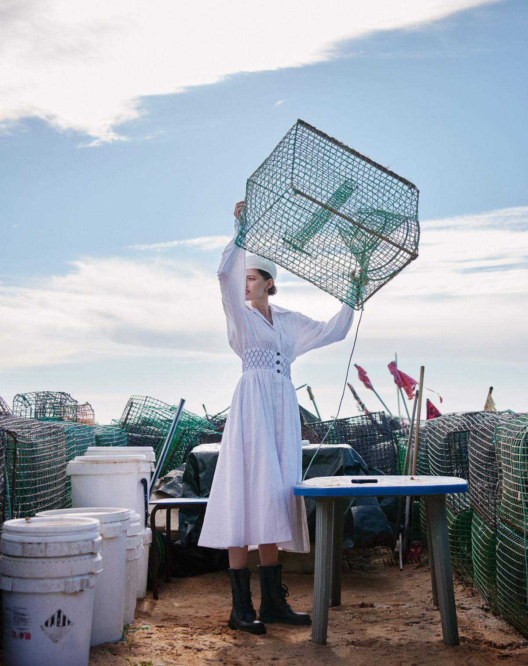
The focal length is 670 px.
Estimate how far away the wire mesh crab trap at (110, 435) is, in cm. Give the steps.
Opposite edges: (94, 435), (127, 435)
Real size ≈ 33.7 cm
Size in the image = 127 - 94 = 33 px
Depth = focal length × real size / size in the image = 670 × 33.7 / 33 = 684.2 cm
